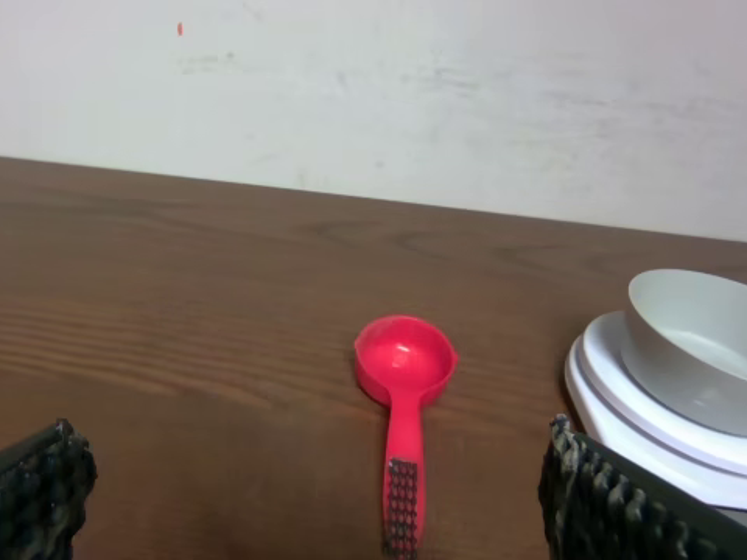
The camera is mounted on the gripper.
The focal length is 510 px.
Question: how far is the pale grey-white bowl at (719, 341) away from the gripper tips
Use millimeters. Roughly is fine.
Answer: The distance separating the pale grey-white bowl at (719, 341) from the fingertips is 367 mm.

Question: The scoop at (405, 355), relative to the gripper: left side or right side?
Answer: The side of the gripper that the scoop at (405, 355) is on is the right.

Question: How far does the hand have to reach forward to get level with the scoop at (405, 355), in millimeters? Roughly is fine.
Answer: Along the gripper's pointing direction, the scoop at (405, 355) lies ahead of the fingertips by 218 mm.

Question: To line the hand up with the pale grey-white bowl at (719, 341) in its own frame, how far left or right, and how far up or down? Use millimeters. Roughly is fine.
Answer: Aligning the claw with the pale grey-white bowl at (719, 341) in the gripper frame takes 272 mm right and 115 mm down.

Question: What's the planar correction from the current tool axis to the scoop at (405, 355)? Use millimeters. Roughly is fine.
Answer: To center the scoop at (405, 355) on the tool axis, the gripper moves 58 mm right and 126 mm down.

